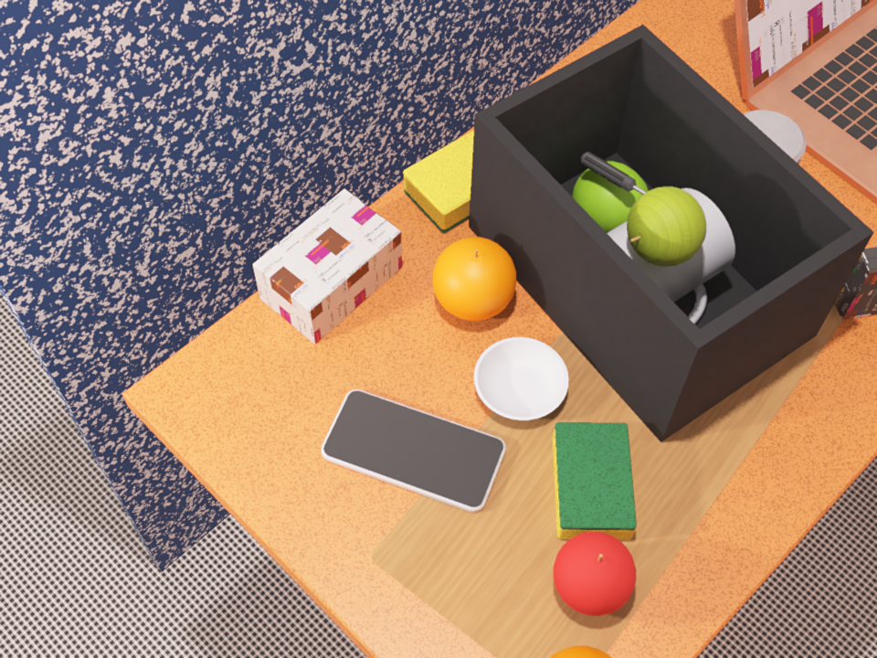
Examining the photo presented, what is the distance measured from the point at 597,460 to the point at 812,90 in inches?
20.93

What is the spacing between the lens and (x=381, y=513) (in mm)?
1026

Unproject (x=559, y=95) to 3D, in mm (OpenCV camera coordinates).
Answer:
(113, -219, 1084)

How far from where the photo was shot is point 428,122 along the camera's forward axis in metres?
1.590

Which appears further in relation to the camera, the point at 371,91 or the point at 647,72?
the point at 371,91

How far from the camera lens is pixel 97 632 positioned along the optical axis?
1.830 metres

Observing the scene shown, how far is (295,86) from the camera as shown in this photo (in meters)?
1.315

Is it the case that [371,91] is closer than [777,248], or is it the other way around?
[777,248]

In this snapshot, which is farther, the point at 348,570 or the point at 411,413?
the point at 411,413

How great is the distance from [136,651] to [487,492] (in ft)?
3.309

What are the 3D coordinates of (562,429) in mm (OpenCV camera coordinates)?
(111, 90, 1038)

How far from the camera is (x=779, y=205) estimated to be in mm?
1050

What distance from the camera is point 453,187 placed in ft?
3.848

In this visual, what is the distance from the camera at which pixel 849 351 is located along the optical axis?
44.03 inches

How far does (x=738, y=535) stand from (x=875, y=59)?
607 millimetres

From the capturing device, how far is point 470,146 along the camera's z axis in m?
1.201

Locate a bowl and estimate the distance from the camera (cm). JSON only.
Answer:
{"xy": [521, 378], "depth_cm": 109.3}

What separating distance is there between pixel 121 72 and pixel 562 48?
82.6 centimetres

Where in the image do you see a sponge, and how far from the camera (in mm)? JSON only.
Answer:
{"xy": [593, 479], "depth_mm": 1013}
